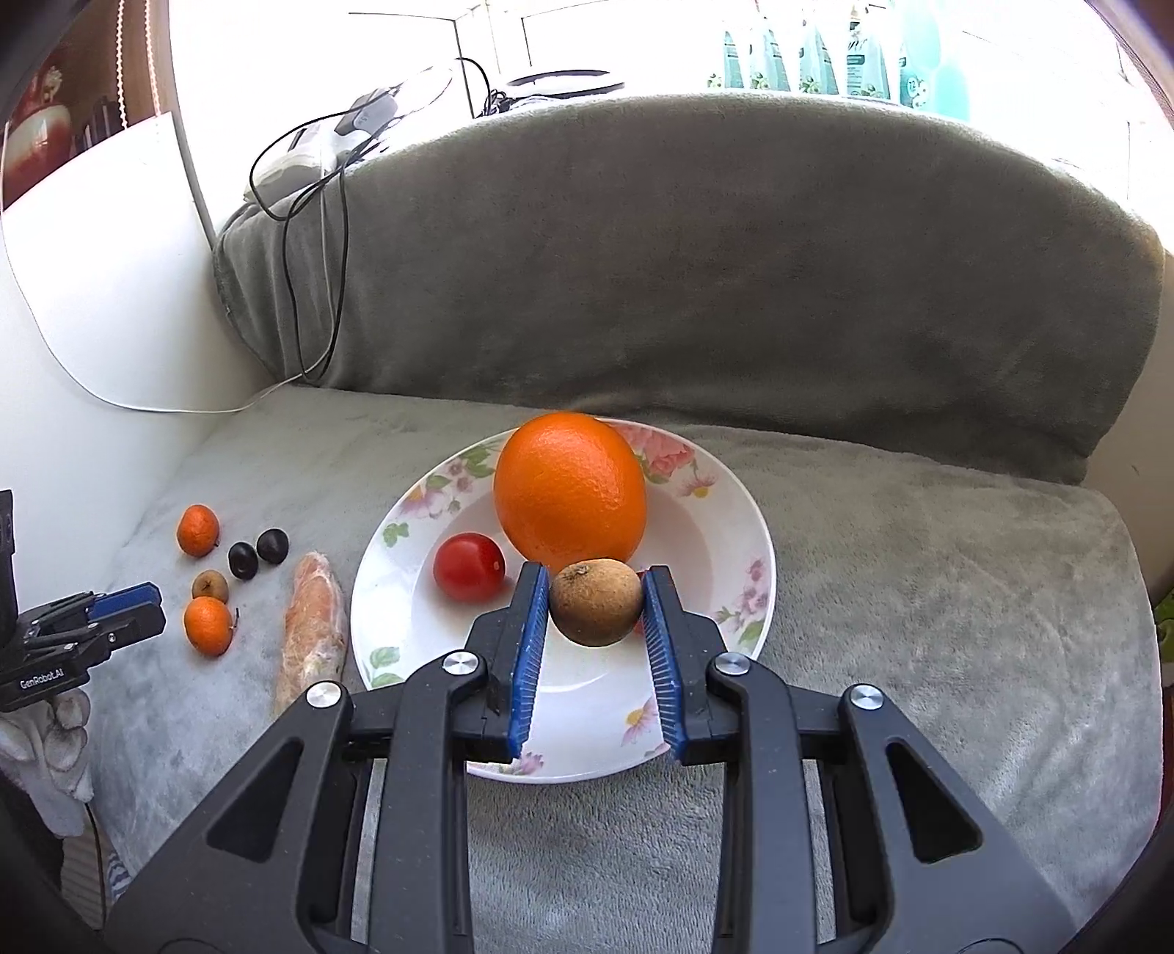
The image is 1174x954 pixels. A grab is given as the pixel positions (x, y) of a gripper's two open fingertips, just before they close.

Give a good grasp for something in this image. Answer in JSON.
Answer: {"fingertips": [[245, 539], [259, 581]]}

